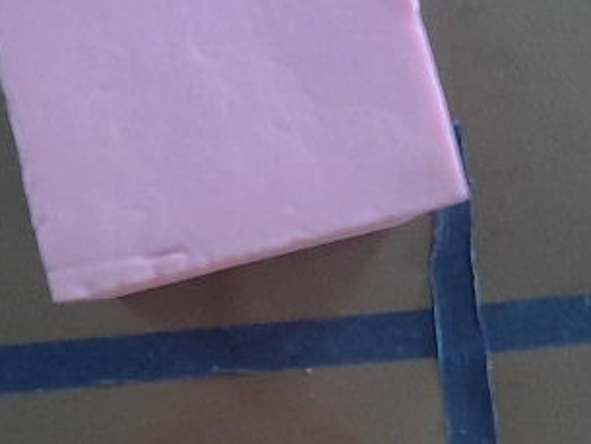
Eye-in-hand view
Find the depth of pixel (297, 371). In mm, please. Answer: 181 millimetres from the camera.
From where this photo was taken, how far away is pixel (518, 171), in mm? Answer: Maybe 184 millimetres.
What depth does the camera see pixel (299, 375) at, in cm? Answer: Roughly 18.1 centimetres.
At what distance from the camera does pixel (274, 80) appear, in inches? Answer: Roughly 5.1 inches from the viewpoint.
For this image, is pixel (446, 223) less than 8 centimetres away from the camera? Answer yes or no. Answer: no
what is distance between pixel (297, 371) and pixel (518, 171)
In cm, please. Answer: About 5.9 centimetres apart.
